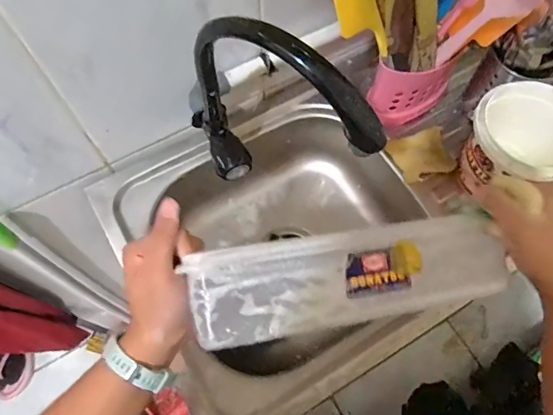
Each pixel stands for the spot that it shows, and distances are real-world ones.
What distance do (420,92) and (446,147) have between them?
93mm

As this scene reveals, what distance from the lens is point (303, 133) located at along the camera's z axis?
681 mm

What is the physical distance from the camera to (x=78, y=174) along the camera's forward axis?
590 millimetres

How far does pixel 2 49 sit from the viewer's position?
397mm

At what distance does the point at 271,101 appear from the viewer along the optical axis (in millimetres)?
663

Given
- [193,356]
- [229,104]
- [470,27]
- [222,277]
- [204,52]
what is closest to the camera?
[222,277]

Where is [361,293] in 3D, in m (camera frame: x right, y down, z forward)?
(0.065, 0.065, 0.333)

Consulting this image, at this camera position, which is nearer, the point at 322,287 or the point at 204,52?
the point at 322,287

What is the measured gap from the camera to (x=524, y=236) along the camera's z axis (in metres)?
0.343

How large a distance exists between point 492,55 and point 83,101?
1.671 feet

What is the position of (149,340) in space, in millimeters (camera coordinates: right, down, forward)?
(-97, 101, 336)

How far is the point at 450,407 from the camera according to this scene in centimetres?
93.0

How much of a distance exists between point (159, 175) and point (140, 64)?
0.177 m

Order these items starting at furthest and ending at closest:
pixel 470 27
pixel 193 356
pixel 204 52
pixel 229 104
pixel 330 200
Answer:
pixel 330 200
pixel 229 104
pixel 193 356
pixel 470 27
pixel 204 52

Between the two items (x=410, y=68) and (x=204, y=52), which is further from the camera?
(x=410, y=68)

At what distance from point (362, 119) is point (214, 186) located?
400 mm

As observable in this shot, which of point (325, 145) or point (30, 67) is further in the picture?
point (325, 145)

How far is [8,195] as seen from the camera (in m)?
0.565

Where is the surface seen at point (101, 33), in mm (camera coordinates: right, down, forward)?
(-170, -169, 431)

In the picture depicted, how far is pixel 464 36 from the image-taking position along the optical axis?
47.5 cm

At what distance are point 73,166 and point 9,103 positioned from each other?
14.3 centimetres

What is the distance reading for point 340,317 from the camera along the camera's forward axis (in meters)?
0.327

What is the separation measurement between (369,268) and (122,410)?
0.708 ft
